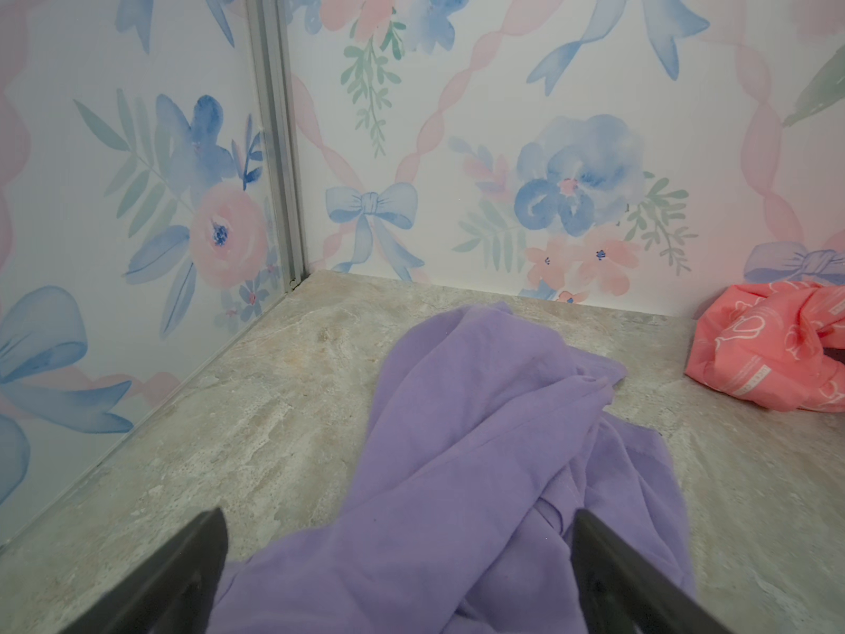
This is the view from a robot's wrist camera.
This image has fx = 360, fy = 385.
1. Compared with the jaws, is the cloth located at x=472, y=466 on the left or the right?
right
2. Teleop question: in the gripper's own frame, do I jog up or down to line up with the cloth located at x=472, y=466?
down
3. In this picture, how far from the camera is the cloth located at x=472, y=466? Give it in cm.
21.1 cm
